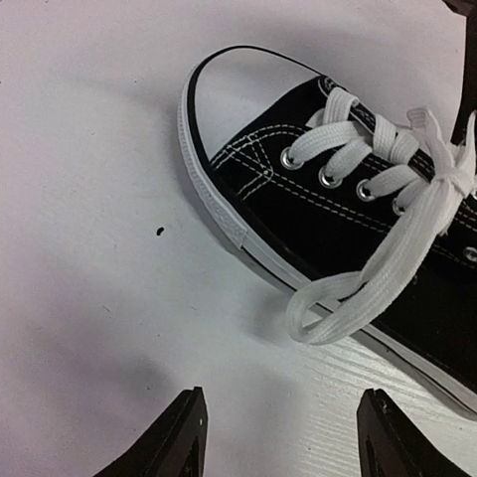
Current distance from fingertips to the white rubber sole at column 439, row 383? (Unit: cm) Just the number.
7.7

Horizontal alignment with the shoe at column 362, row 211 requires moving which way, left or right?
right

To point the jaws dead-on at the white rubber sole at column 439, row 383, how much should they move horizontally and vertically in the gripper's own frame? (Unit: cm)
right: 6.7, down: 2.8

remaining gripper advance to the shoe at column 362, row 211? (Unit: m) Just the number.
0.061

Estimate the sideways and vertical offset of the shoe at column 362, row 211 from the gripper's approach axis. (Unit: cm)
right: 3.0, up: 3.8

